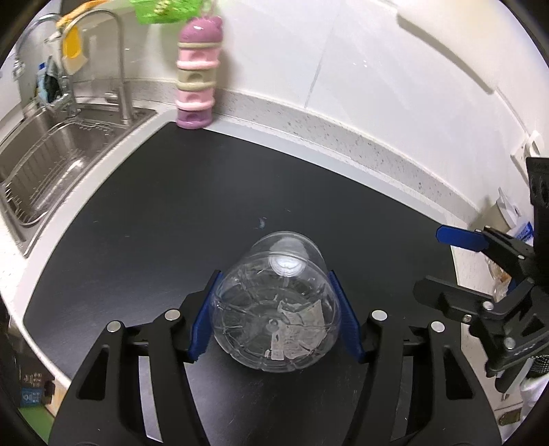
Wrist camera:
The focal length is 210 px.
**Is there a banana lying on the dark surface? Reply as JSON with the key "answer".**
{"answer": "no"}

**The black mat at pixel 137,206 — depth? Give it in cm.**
23.7 cm

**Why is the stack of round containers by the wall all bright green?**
The stack isn't all bright green; its containers are pink, purple and beige.

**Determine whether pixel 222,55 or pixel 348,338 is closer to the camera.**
Pixel 348,338

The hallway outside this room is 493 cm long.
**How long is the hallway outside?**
493 cm

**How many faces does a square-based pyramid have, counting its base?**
A square-based pyramid has five faces.

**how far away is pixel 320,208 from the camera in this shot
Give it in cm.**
30.3 cm

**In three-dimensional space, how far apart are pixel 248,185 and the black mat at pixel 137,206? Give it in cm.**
15.9 cm

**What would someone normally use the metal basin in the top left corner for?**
Washing dishes

